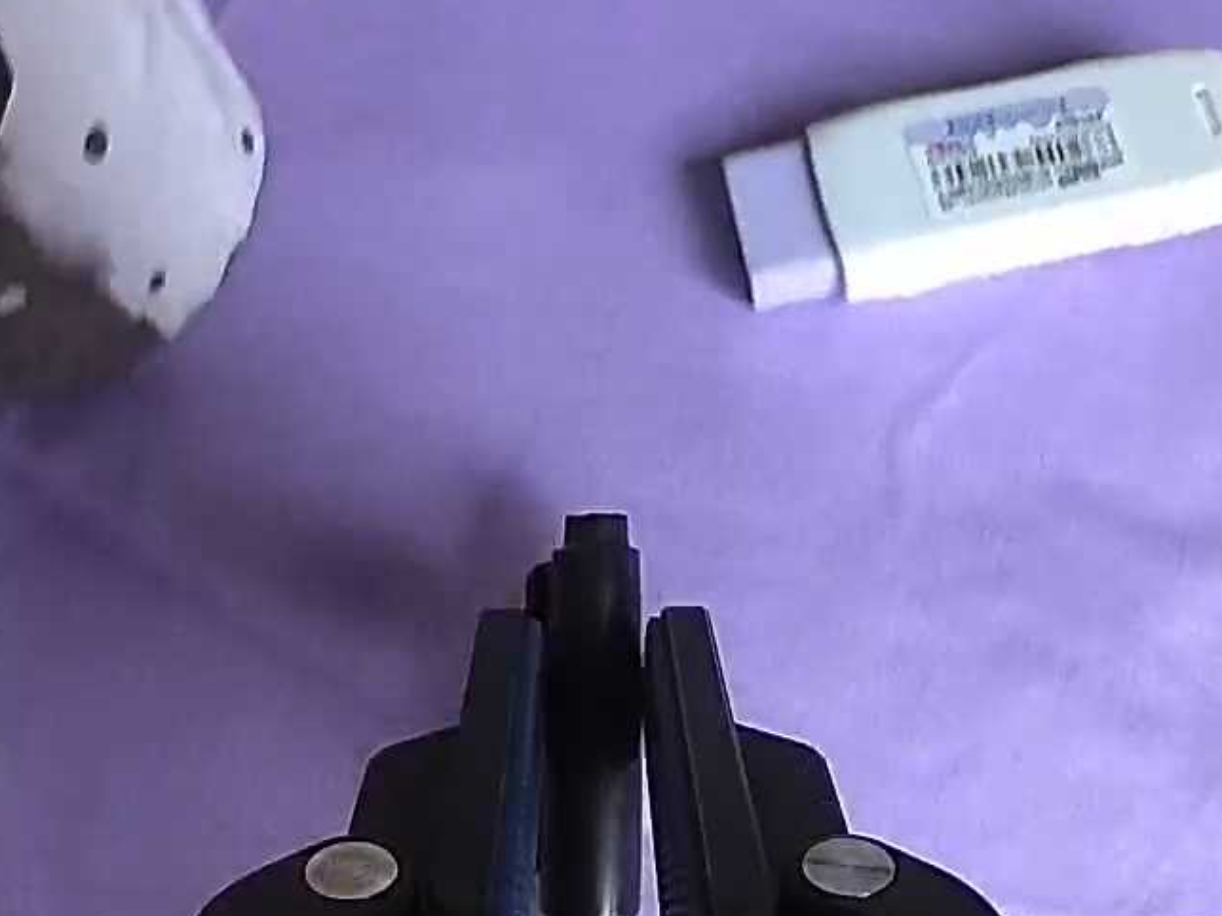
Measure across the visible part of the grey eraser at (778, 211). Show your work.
Real size ≈ 2.1 cm
Opposite edges: (763, 148), (799, 300)
Size in the image = √((799 − 763)² + (300 − 148)²) = 156 px
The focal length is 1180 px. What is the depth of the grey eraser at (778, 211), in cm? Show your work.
Distance from the camera = focal length × real size ÷ size in the image = 1180 × 2.1 ÷ 156 = 15.9 cm
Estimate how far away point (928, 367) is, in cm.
15.1
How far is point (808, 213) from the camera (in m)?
0.147
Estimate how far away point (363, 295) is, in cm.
16.3
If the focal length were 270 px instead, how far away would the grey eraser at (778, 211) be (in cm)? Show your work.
Distance from the camera = focal length × real size ÷ size in the image = 270 × 2.1 ÷ 156 = 3.6 cm
